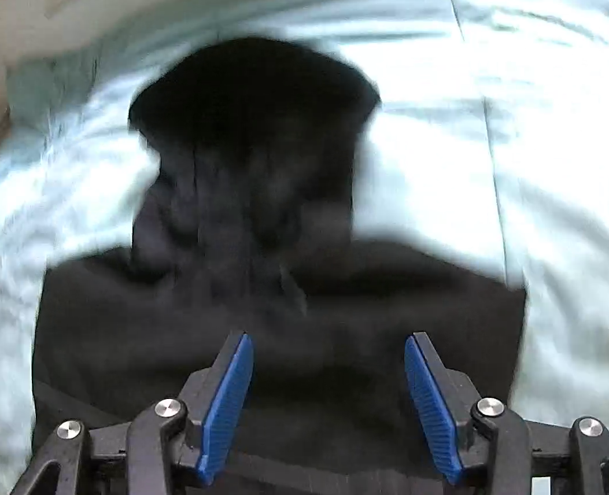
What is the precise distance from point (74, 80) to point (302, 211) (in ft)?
2.393

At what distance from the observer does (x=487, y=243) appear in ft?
0.859

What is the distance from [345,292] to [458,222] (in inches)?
4.44

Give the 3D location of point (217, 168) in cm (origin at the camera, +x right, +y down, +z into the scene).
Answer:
(-8.2, -7.4, 32.3)

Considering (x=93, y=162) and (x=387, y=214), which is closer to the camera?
(x=387, y=214)

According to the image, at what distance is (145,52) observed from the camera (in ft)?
1.726

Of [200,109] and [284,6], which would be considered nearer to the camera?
[200,109]

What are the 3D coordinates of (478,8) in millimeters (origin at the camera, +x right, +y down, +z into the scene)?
(215, -307, 339)

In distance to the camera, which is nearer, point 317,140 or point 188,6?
point 317,140

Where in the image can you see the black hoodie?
(272, 325)

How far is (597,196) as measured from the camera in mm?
236

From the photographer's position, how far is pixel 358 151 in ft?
1.082

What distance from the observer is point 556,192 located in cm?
25.4

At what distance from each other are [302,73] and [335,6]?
0.239m

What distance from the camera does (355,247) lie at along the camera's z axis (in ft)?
0.879

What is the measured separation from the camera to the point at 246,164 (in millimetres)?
315

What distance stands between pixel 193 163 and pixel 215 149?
0.087 ft

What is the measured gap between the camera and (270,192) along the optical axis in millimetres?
298

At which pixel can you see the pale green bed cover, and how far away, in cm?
(590, 181), 24.3 cm
